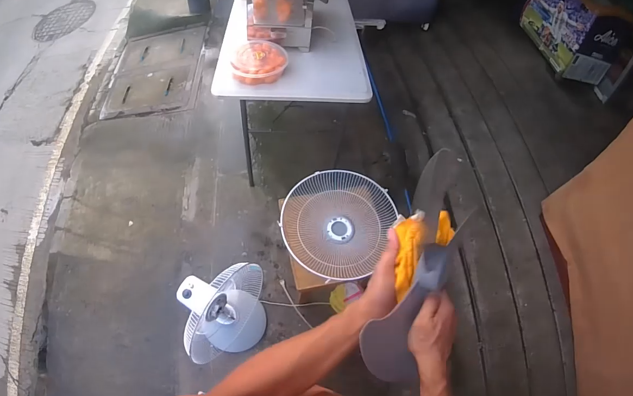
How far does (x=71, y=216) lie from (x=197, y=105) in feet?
3.69

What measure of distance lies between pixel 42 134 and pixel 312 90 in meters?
2.30

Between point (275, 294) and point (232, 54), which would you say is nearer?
point (232, 54)

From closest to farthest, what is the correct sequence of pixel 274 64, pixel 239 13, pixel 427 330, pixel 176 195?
pixel 427 330, pixel 274 64, pixel 239 13, pixel 176 195

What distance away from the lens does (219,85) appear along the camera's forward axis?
112.5cm

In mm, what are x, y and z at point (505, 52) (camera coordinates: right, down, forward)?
(1606, -1138, 2275)

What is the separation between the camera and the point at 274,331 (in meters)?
1.46

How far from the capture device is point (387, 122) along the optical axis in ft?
6.57

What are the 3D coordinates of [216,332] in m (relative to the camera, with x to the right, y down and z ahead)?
(-0.395, 0.561, 1.250)

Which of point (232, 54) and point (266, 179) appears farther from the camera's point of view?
point (266, 179)

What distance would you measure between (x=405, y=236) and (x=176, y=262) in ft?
4.60

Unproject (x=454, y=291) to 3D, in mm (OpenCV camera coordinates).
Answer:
(672, 469, 1498)

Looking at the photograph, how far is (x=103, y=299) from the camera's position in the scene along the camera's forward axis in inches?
55.53

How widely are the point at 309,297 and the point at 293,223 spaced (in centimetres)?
50.8

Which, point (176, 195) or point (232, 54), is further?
point (176, 195)

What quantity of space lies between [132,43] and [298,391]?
3161 mm

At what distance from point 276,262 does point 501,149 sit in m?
1.47

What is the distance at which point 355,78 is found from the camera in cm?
122.8

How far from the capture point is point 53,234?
162.9 centimetres

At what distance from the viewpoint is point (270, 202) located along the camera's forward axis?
1.71m

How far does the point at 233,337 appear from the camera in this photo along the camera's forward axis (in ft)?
4.04

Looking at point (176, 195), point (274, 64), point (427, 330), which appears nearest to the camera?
point (427, 330)

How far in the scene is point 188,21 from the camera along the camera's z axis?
248.4 cm
